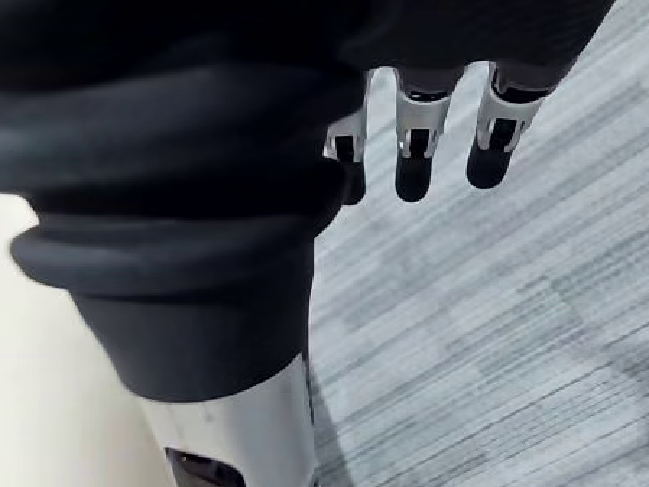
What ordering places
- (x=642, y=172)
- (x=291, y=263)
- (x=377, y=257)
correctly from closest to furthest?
(x=291, y=263)
(x=642, y=172)
(x=377, y=257)

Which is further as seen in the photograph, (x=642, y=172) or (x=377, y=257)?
(x=377, y=257)

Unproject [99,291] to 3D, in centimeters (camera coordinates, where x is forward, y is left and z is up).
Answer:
(5.7, 2.8, -0.6)

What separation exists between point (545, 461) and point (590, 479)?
46 millimetres

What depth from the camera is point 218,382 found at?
62 mm

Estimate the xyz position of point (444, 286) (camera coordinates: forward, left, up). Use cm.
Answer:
(63.0, -17.7, -6.4)

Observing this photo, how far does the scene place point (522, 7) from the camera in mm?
62

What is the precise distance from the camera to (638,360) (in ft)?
1.52

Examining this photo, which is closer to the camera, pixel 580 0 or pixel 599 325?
pixel 580 0

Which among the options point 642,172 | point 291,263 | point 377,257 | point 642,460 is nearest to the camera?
point 291,263

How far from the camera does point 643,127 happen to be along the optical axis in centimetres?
57.6

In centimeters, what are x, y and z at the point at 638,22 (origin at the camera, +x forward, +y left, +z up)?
(65.8, -47.1, 33.1)

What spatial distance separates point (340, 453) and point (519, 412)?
9.88 inches

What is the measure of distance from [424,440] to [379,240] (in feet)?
1.06

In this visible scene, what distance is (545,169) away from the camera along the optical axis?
62.9 centimetres

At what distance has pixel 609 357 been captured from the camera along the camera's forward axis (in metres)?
0.48

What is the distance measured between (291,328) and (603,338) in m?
0.55

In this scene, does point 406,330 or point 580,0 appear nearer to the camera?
point 580,0

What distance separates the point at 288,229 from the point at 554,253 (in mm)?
598

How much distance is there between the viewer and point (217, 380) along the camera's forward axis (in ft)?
0.20

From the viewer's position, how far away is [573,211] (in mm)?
578

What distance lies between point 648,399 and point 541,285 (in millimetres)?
175

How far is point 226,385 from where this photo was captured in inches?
2.45
